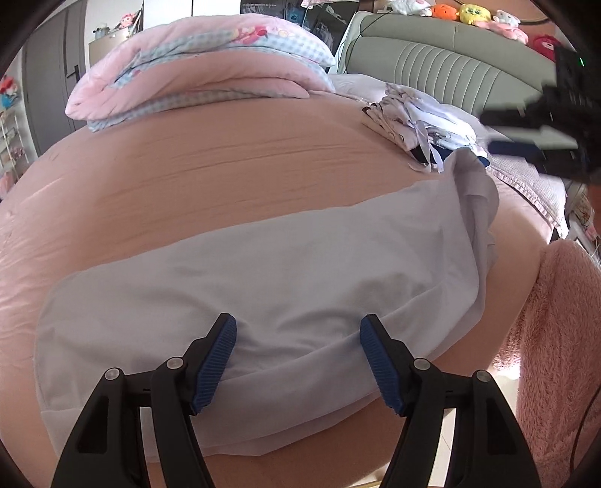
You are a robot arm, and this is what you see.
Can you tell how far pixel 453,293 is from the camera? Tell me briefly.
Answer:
By my estimate, pixel 453,293 is 14.1 cm from the camera.
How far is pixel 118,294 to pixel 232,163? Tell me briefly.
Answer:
The estimated distance from pixel 232,163 to pixel 118,294 is 21.6 cm.
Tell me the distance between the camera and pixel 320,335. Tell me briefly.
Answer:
From the lens, pixel 320,335 is about 12.3 cm away.
